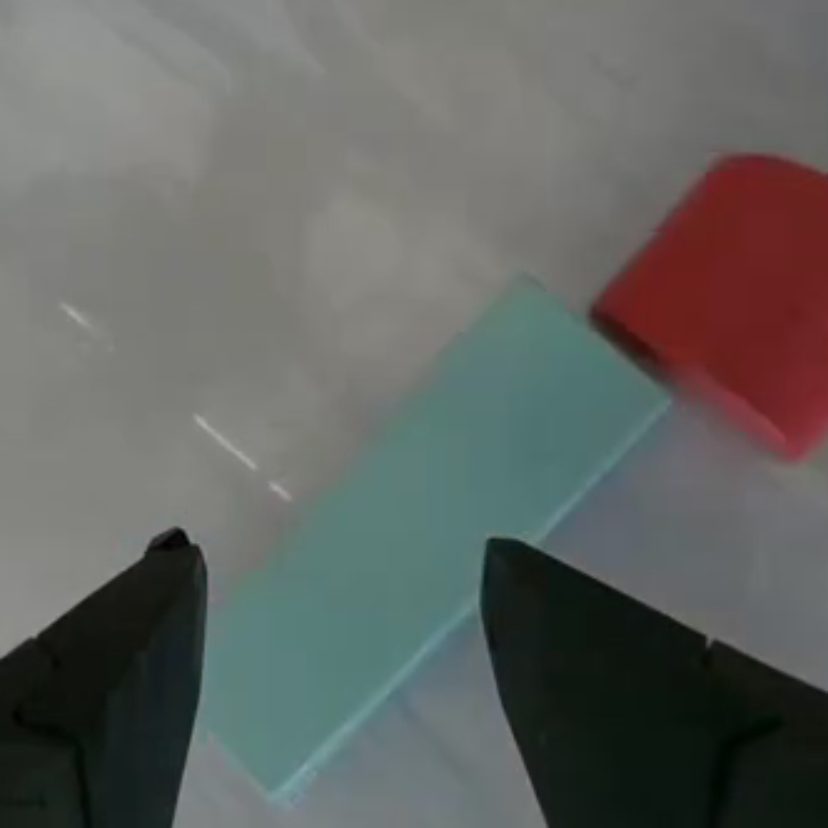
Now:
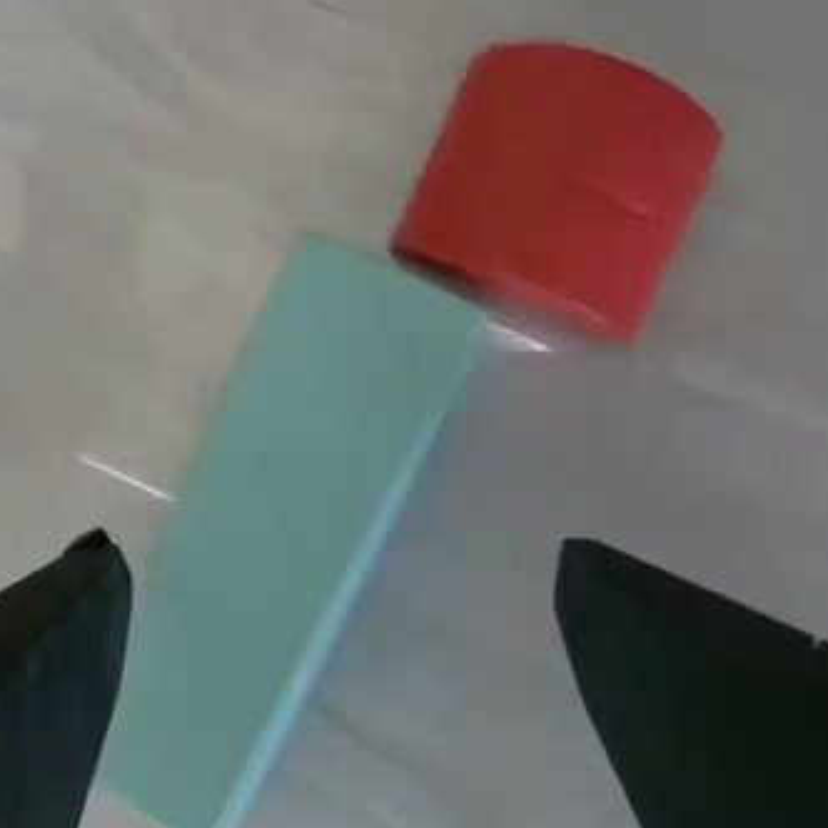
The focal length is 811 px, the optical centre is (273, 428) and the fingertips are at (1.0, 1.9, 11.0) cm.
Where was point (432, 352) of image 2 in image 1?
[605, 421]
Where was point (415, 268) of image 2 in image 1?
[610, 335]
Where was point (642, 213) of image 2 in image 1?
out of view
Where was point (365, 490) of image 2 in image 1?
[507, 530]
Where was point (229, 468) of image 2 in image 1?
[376, 477]
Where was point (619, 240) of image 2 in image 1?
[818, 370]
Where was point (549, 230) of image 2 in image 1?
[758, 347]
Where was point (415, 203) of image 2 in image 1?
[625, 276]
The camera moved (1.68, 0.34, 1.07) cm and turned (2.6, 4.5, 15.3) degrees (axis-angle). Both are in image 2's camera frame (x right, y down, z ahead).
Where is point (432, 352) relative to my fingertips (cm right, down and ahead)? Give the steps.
Same point in image 1: (605, 421)
Lens distortion: small
Without the rotation = (605, 421) rotated by (-2.6, -4.5, -15.3) degrees = (525, 381)
Disparity in x = 525 − 432 = 93 px
Pixels from centre = 525 − 273 = 252 px
Depth = (focal length × move right − pixels from centre × move ahead) ÷ disparity = (811 × 1.68 − 252 × 1.07) ÷ 93 = (1362.48 − 269.64) ÷ 93 = 1092.84 ÷ 93 = 11.8 cm
Right of the camera = (x − centre x) × depth ÷ focal length = (432 − 273) × 11.8 ÷ 811 = 2.3 cm
Down from the camera = (y − centre y) × depth ÷ focal length = (352 − 428) × 11.8 ÷ 811 = -1.1 cm
From the fingertips = (right, down, depth) − fingertips = (2.3, -1.1, 11.8) − (1.0, 1.9, 11.0) = (1.3, -3.0, 0.8) cm
Between the fingers? no
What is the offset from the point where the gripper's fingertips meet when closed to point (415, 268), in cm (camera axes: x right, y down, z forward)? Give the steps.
Same point in image 1: (610, 335)
Lens distortion: small
Without the rotation = (610, 335) rotated by (-2.6, -4.5, -15.3) degrees = (506, 299)
Disparity in x = 506 − 415 = 91 px
Pixels from centre = 506 − 273 = 233 px
Depth = (focal length × move right − pixels from centre × move ahead) ÷ disparity = (811 × 1.68 − 233 × 1.07) ÷ 91 = (1362.48 − 249.31) ÷ 91 = 1113.17 ÷ 91 = 12.2 cm
Right of the camera = (x − centre x) × depth ÷ focal length = (415 − 273) × 12.2 ÷ 811 = 2.1 cm
Down from the camera = (y − centre y) × depth ÷ focal length = (268 − 428) × 12.2 ÷ 811 = -2.4 cm
From the fingertips = (right, down, depth) − fingertips = (2.1, -2.4, 12.2) − (1.0, 1.9, 11.0) = (1.1, -4.3, 1.2) cm
Between the fingers? no
